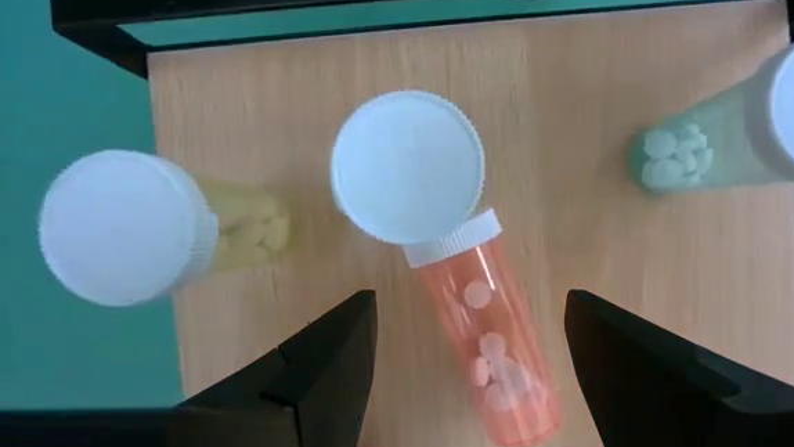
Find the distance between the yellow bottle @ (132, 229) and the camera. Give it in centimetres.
7.4 centimetres

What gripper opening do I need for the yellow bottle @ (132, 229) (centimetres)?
2.3 centimetres

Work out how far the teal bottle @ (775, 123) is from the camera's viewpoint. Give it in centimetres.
7.8 centimetres

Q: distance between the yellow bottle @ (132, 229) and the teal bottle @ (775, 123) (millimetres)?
111 millimetres

